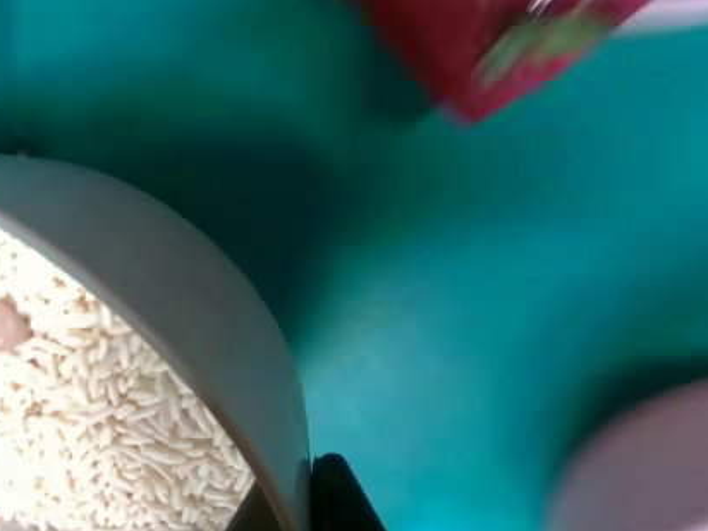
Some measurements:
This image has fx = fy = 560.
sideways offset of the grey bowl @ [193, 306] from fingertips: Left 15 mm
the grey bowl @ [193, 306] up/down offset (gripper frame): Up 35 mm
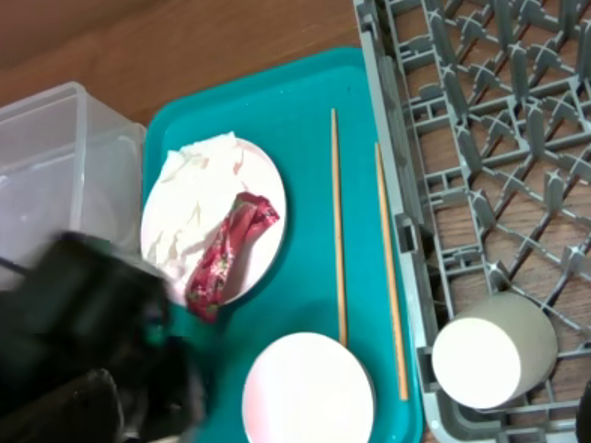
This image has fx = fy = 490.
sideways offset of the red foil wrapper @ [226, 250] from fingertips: Left 119 mm
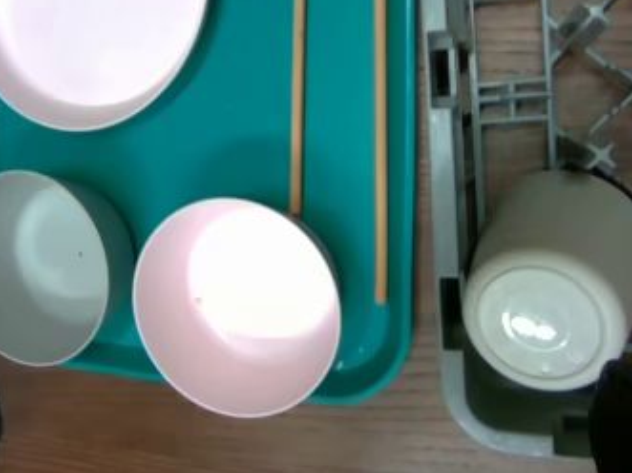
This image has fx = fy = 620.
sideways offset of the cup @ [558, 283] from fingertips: Right 92 mm
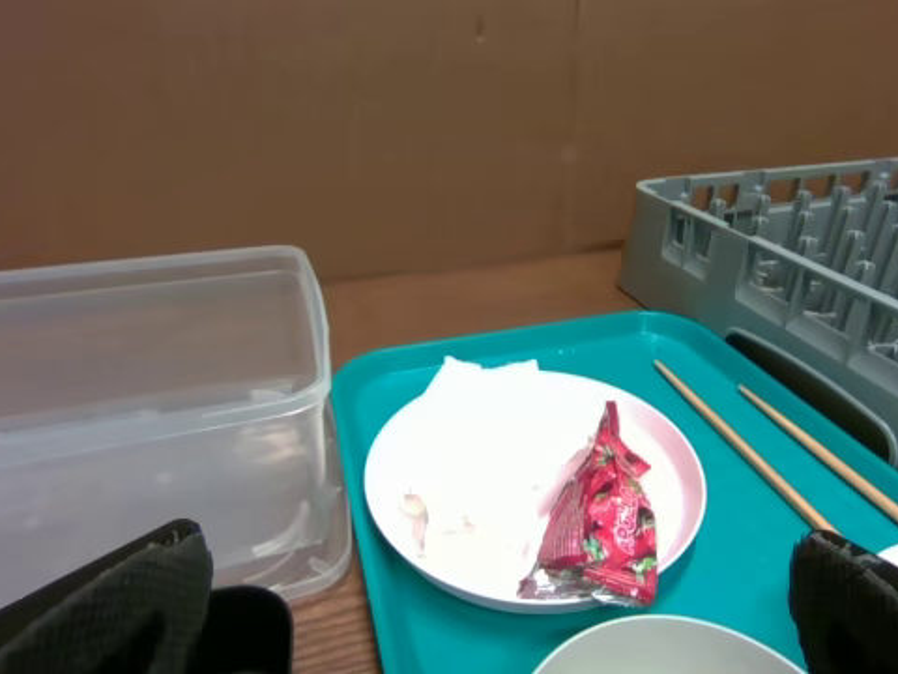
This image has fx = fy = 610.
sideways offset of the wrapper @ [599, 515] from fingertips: Right 44 mm
